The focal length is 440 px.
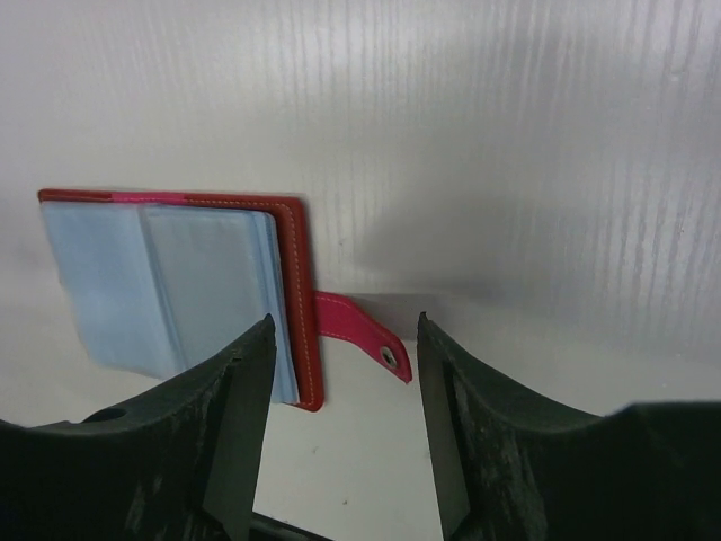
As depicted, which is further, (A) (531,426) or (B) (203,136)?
(B) (203,136)

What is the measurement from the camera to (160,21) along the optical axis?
17.1 centimetres

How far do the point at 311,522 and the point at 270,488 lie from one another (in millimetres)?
31

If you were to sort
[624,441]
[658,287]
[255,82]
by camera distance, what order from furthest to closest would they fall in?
1. [255,82]
2. [658,287]
3. [624,441]

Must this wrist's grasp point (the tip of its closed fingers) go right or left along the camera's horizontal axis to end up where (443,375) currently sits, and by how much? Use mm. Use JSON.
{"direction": "right", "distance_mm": 24}

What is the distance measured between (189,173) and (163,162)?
0.014m

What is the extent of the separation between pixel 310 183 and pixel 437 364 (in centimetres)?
9.5

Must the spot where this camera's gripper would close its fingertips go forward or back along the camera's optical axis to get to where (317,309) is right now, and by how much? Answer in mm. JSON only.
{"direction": "forward", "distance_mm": 44}

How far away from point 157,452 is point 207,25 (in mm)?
158

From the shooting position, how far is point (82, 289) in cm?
24.1

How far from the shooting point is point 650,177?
0.431 ft

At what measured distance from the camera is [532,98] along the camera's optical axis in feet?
0.443

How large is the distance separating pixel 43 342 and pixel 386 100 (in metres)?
0.279

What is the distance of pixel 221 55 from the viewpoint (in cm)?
16.7

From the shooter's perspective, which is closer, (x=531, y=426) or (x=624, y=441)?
(x=624, y=441)

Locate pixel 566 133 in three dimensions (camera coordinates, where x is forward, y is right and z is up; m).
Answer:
(0.135, 0.062, 0.043)

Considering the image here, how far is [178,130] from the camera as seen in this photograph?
0.186 meters

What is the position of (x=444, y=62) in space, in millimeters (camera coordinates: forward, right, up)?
(140, 26, 67)

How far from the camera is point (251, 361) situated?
11.6 centimetres

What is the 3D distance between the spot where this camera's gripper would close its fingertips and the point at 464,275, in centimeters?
5.0

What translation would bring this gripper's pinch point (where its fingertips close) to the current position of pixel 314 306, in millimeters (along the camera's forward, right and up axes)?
(44, -15, 5)

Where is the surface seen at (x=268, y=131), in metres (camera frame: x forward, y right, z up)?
(0.171, -0.037, 0.055)

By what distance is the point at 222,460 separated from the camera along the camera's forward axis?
0.302ft

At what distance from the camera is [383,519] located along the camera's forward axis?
233 mm

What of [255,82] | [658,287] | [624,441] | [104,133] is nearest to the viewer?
[624,441]

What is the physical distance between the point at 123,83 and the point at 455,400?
19.0cm

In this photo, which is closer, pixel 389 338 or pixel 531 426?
pixel 531 426
